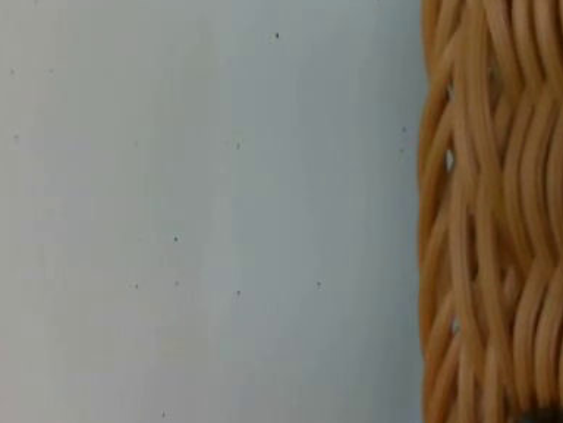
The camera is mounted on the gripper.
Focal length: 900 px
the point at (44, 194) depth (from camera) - 0.219 metres
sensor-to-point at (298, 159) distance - 0.258 metres
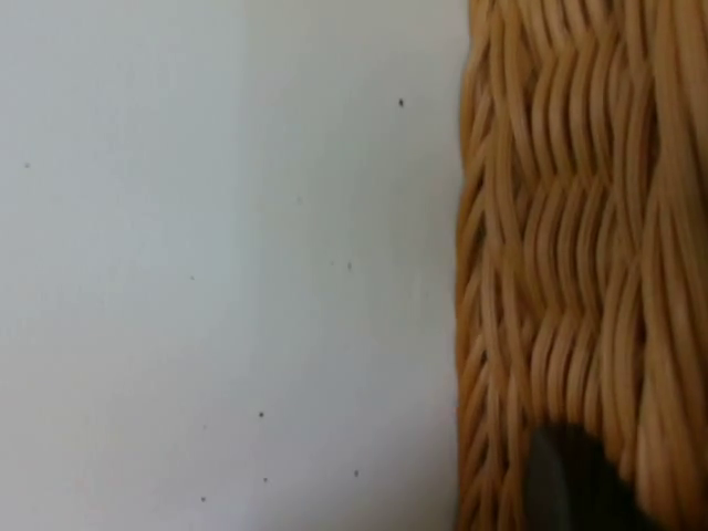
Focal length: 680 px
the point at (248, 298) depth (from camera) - 0.125 metres
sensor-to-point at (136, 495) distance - 0.113 metres
